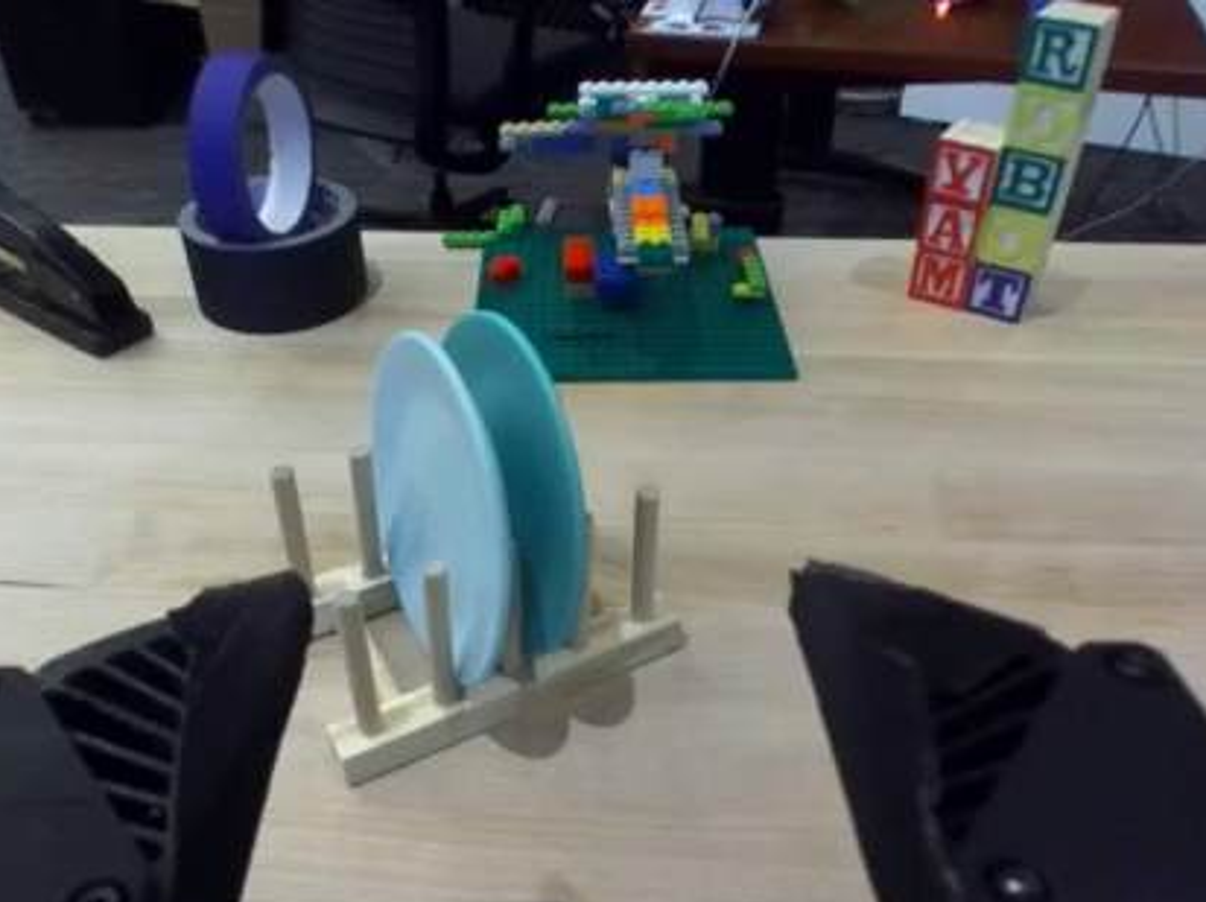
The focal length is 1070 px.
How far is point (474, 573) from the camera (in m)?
0.31
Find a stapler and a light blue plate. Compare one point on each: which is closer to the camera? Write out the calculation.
Stapler: at (1, 249), depth: about 56.6 cm
Light blue plate: at (430, 451), depth: about 33.3 cm
Compare the depths: 33.3 < 56.6
Closer: light blue plate
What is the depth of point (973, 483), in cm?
45.2
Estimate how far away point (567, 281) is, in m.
0.57
